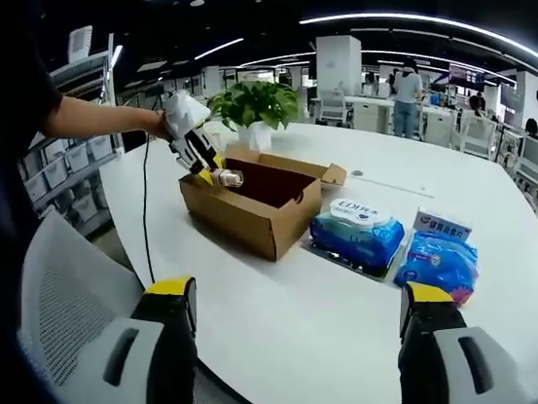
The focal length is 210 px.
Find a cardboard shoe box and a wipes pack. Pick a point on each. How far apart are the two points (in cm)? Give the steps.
Cardboard shoe box: at (292, 189), depth ≈ 44.0 cm
Wipes pack: at (354, 231), depth ≈ 30.4 cm
Offset across the image ≈ 11.8 cm
Depth offset = 44.0 - 30.4 = 13.6 cm
Total distance = √(offset across the image² + depth offset²) = √(11.8² + 13.6²) = 18.0 cm
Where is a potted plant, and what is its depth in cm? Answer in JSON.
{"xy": [257, 106], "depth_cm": 73.5}
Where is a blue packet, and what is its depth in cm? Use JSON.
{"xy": [439, 260], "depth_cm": 23.1}
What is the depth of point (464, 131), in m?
1.949
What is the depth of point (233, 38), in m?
4.111
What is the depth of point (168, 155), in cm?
92.2
